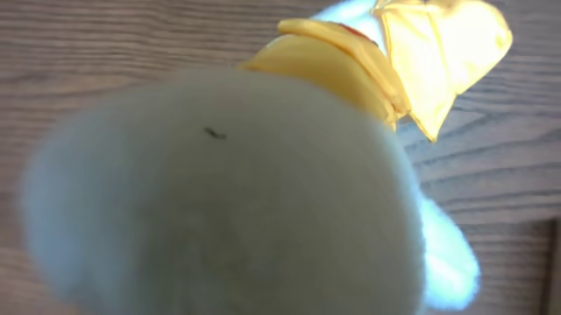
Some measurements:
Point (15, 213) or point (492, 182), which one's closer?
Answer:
point (492, 182)
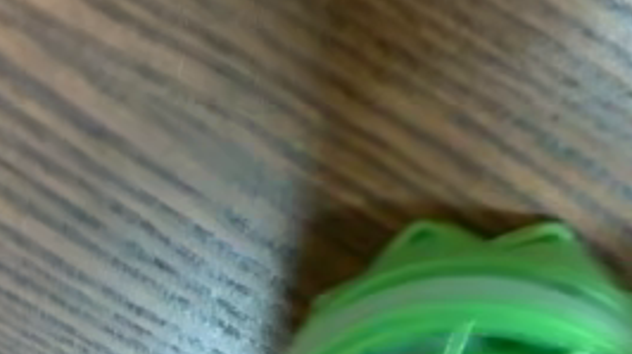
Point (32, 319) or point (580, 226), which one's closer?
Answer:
point (580, 226)
